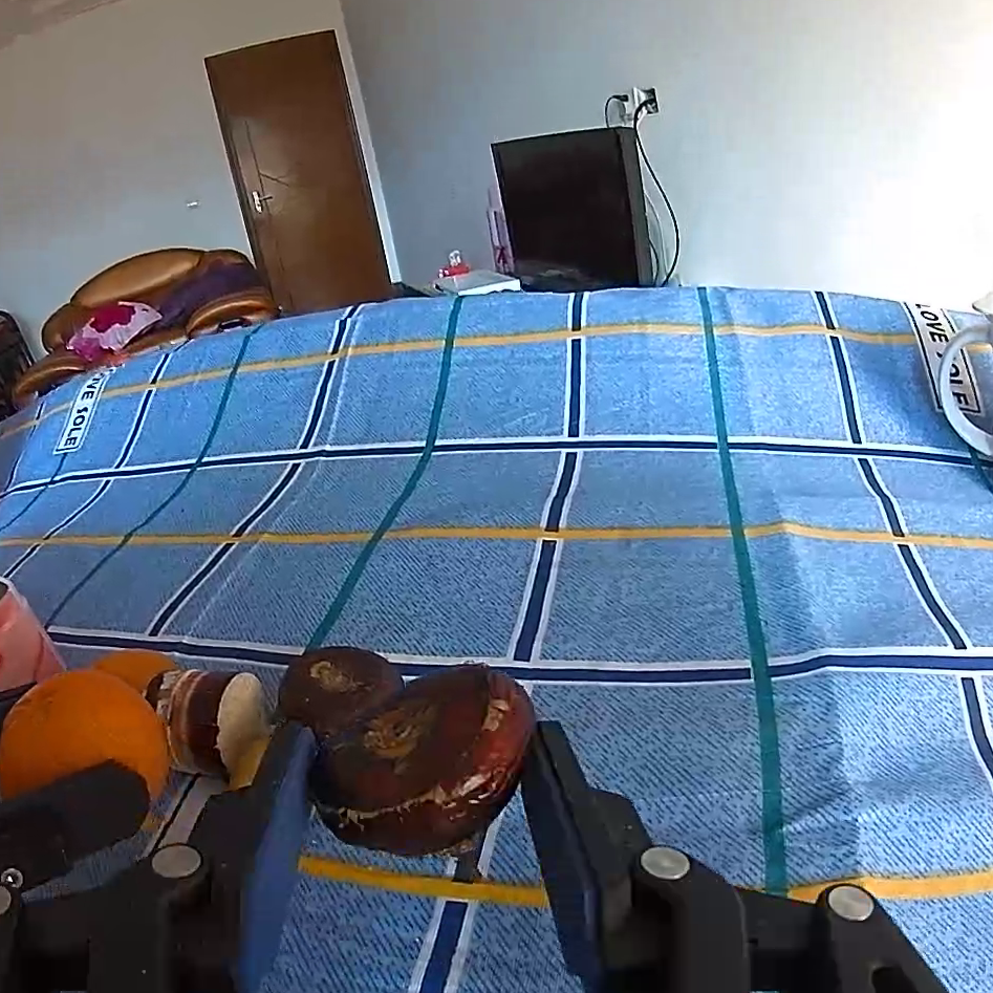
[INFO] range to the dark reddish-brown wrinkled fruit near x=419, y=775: 10 cm.
